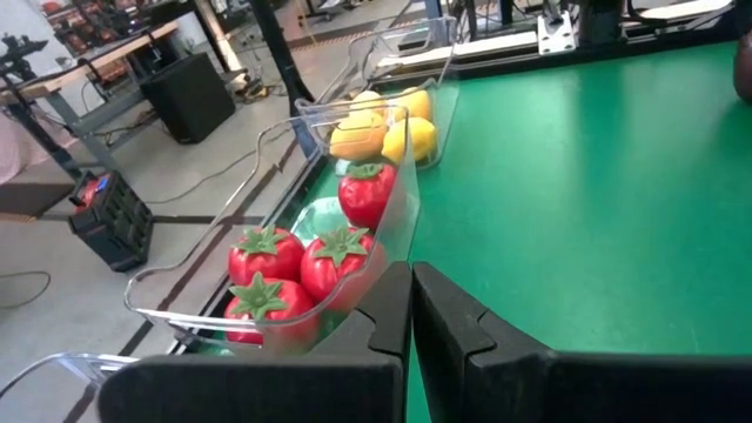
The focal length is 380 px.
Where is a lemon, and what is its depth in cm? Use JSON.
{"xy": [421, 127], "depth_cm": 45.5}
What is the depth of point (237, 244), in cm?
34.0
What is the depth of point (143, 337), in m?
1.648
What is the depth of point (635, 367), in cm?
3.5
